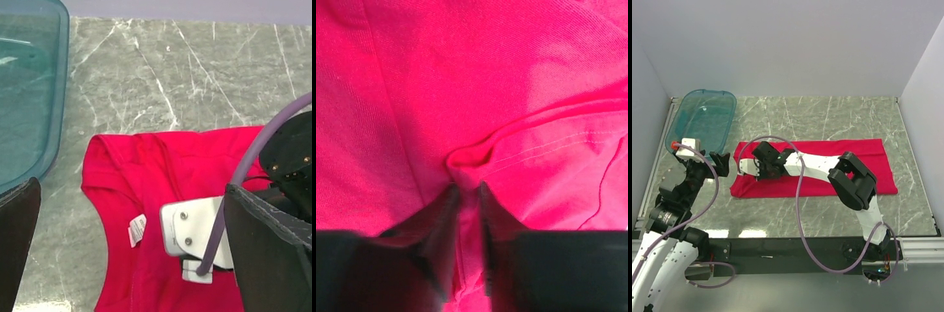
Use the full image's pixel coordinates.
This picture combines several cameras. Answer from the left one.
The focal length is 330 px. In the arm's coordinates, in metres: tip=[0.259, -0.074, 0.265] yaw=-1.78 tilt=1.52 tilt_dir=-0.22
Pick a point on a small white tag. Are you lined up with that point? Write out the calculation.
Small white tag: pixel (138, 230)
Spot straight below the gripper: (93, 305)
Gap right in the image ≈ 0.041 m
Gap up in the image ≈ 0.075 m
Image right, in the arm's axes = (cos(yaw), sin(yaw)) = (cos(-1.78), sin(-1.78)) = (-0.208, -0.978)
Image up, in the arm's axes = (-sin(yaw), cos(yaw)) = (0.978, -0.208)
Move = gap right * image right + gap up * image up = 0.041 * (-0.208, -0.978) + 0.075 * (0.978, -0.208) = (0.065, -0.056) m
Target = tip + move = (0.259, -0.074) + (0.065, -0.056) = (0.324, -0.130) m
Length of the move = sqrt(0.065^2 + (-0.056)^2) = 0.086 m
Lined up (within 0.02 m)? 0.086 >= 0.02, so no
